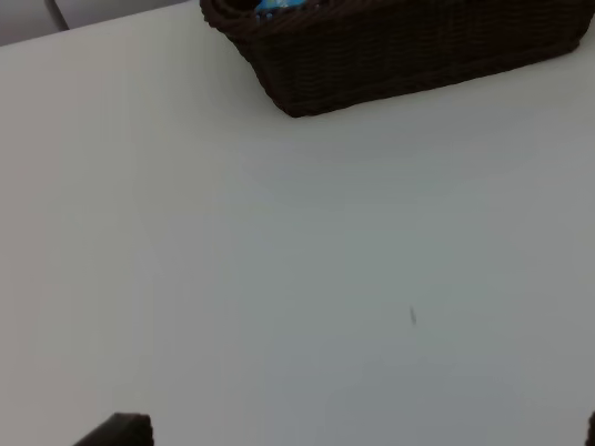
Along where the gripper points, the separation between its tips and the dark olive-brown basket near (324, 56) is 37 cm.
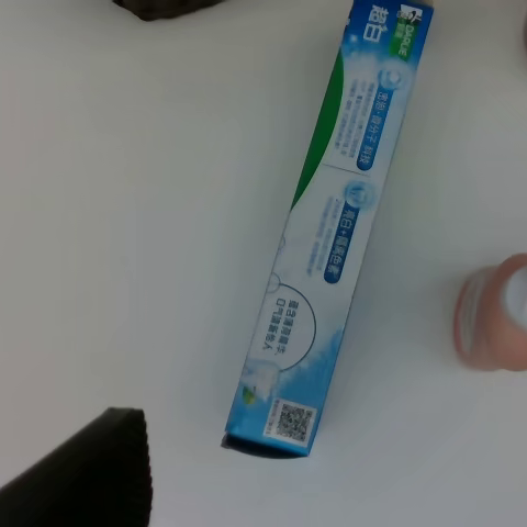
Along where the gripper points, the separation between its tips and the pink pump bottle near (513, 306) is 15 cm.
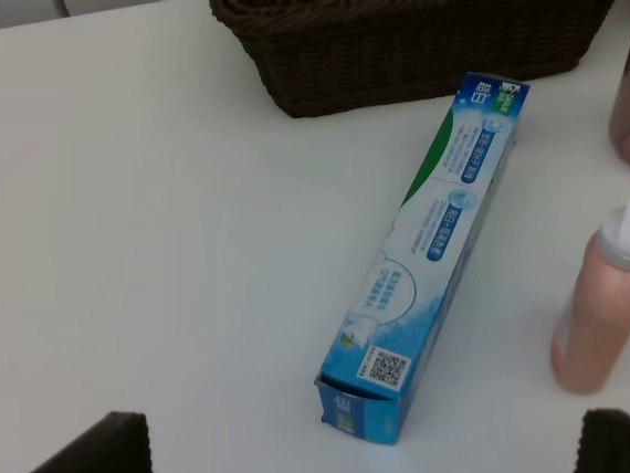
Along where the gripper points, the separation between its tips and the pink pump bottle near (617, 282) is 16 cm.
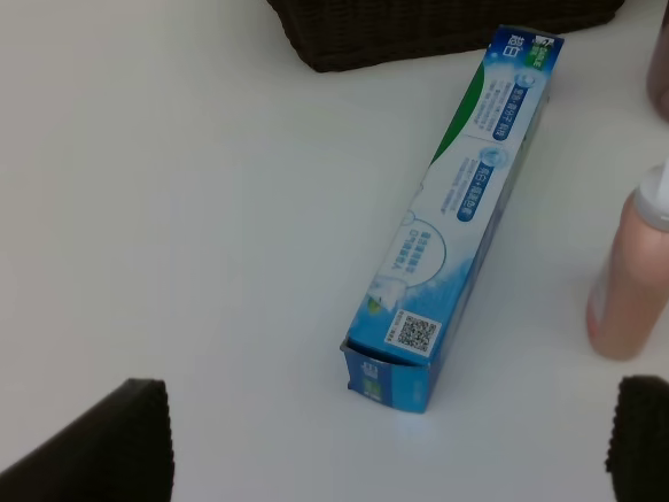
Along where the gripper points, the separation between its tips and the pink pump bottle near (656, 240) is 16 cm.
